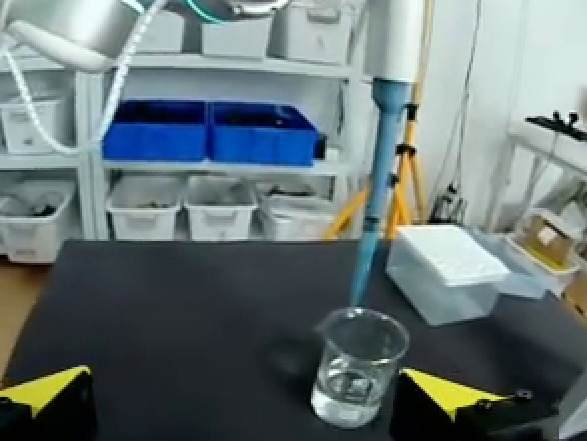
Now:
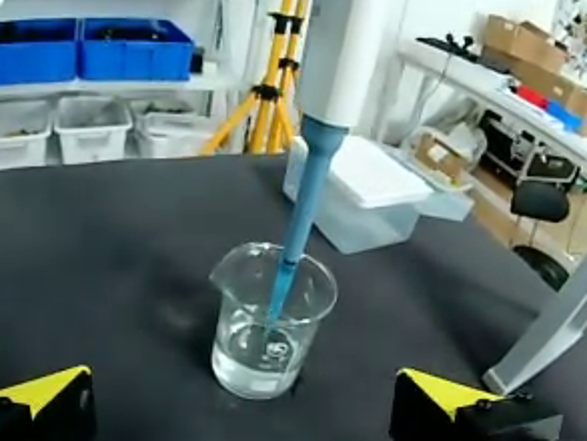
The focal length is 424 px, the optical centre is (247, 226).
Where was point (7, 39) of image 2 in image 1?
[140, 118]
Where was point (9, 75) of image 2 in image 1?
[142, 151]
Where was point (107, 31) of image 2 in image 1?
[235, 116]
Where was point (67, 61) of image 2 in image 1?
[197, 142]
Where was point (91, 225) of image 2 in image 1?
[225, 291]
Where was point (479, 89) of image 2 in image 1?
[584, 166]
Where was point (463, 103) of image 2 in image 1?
[573, 182]
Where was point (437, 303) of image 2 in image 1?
[506, 368]
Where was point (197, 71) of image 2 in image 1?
[319, 157]
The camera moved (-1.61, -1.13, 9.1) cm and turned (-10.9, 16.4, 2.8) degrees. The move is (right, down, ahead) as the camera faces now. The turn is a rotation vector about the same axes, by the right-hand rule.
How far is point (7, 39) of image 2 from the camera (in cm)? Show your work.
In image 1: (140, 118)
Lens distortion: too large to triangulate
Estimated depth ≈ 150.8 cm
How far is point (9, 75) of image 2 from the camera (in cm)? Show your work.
In image 1: (142, 151)
Lens distortion: too large to triangulate
Estimated depth ≈ 124.8 cm
